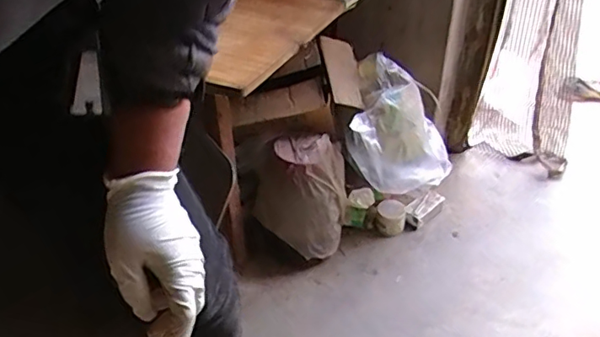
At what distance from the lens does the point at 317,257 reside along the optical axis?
122.7cm

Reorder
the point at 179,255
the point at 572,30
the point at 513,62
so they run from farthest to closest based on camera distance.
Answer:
the point at 513,62
the point at 572,30
the point at 179,255

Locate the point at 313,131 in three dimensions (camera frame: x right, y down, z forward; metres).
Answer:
(0.029, -0.079, 1.161)

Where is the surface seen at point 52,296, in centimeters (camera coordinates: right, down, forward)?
(-46.4, 24.1, 103.7)

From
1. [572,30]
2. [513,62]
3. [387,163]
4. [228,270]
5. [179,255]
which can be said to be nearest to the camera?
[179,255]

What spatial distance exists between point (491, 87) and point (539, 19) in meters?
0.329

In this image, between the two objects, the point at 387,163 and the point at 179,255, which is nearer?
the point at 179,255

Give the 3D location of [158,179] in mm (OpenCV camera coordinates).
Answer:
(-113, 9, 441)

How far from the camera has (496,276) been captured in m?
1.223

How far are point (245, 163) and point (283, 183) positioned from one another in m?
0.107

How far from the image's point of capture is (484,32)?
50.10 inches

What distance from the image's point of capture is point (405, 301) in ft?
3.827

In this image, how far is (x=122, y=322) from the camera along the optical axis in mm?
1048

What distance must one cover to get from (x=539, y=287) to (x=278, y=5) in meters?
0.817

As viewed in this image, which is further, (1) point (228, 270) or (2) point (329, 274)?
(2) point (329, 274)

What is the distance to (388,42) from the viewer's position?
125.8 cm

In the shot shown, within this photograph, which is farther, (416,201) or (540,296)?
(416,201)

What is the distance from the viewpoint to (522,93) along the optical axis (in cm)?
142.8

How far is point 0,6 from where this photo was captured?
10.60 inches

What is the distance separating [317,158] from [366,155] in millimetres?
107

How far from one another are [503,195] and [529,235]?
144 millimetres

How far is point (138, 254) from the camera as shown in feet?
1.405

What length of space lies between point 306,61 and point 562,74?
0.667 meters
